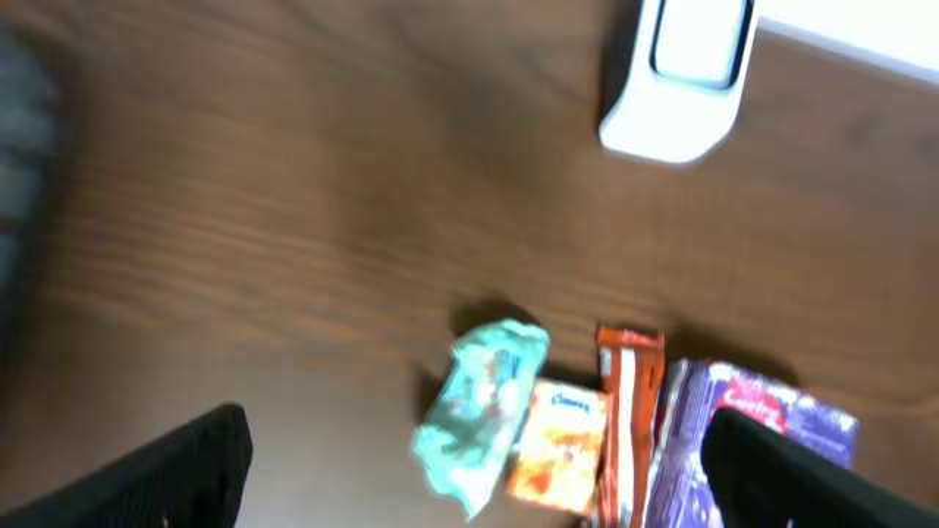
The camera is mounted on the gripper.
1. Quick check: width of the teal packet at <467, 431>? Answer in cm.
approximately 5.1 cm
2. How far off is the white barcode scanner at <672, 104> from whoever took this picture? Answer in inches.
approximately 12.8 in
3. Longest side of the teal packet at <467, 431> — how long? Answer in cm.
approximately 10.9 cm
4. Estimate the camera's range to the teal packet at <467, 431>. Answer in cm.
approximately 27.6 cm
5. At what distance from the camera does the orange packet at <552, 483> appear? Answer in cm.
approximately 28.6 cm
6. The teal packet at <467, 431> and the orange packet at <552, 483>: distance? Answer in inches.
approximately 2.5 in
